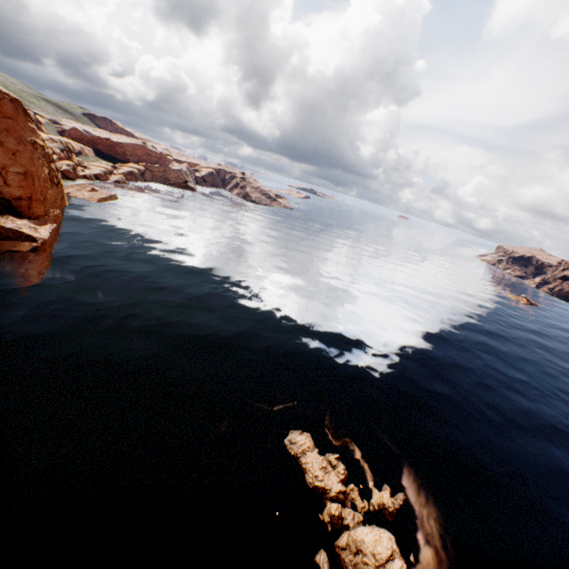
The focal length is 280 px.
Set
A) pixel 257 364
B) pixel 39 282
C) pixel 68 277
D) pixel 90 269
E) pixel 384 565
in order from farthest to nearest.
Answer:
1. pixel 90 269
2. pixel 68 277
3. pixel 39 282
4. pixel 257 364
5. pixel 384 565

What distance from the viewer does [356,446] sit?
25.0 metres

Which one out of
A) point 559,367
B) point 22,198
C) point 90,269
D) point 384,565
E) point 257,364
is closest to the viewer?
point 384,565

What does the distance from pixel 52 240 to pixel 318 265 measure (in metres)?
52.5

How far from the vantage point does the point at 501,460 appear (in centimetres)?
2808

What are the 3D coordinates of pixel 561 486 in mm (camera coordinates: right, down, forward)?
(26435, 19306, 27156)

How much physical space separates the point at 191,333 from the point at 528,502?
35451 mm

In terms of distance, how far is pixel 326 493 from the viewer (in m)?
20.2

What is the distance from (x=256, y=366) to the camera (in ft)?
102

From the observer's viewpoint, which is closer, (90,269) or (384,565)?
(384,565)

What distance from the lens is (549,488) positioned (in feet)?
87.2

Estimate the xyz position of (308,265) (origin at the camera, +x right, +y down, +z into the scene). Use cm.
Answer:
(572, -464, 6912)

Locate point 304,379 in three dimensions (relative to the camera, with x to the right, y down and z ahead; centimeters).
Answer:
(220, 1040, 3125)

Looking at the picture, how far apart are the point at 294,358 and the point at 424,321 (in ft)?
114

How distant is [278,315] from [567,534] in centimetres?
3450

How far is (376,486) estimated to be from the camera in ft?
72.6

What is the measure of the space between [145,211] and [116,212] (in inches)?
341

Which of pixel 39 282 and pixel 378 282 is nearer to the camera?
pixel 39 282

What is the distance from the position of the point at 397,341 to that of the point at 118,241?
169 ft

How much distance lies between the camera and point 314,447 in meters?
23.4

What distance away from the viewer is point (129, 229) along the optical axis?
58.2 metres

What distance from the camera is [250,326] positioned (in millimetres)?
37750

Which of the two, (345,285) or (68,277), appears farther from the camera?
(345,285)
